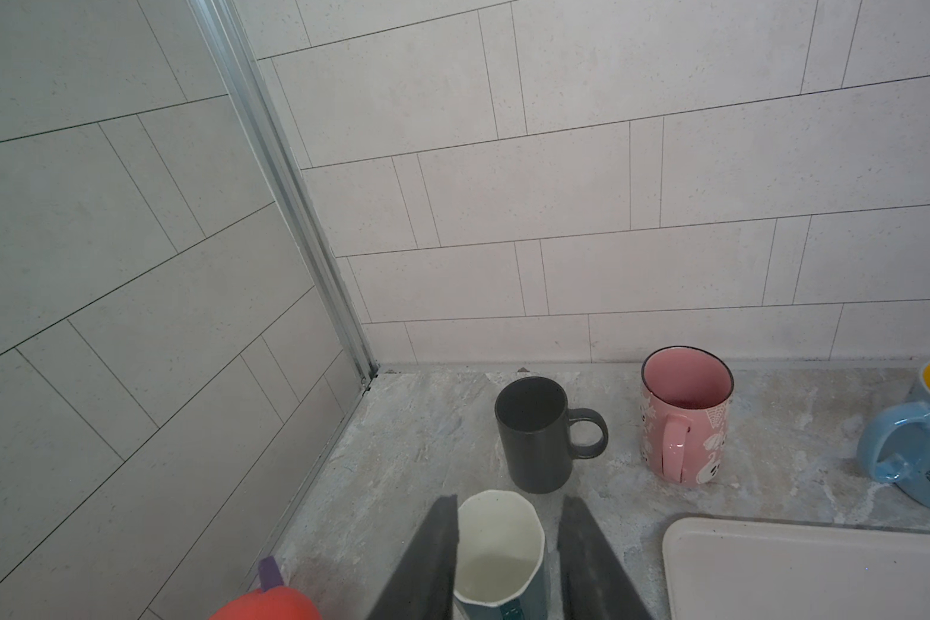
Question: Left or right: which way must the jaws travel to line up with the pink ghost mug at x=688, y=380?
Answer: Right

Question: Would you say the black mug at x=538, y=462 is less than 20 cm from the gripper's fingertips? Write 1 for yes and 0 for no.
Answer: 0

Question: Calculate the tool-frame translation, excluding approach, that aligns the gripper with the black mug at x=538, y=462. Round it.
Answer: 3 cm to the right, 27 cm down

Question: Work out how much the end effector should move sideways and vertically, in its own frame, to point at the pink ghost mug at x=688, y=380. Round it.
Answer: 20 cm to the right, 20 cm down

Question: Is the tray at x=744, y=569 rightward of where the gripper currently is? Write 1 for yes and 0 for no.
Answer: 1

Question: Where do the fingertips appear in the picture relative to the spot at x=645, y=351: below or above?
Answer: Below

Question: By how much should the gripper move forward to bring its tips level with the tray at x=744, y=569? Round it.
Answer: ~15 cm

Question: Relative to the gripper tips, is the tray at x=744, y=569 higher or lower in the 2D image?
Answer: Lower

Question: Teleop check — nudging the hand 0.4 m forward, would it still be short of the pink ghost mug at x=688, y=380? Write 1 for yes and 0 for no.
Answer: 0

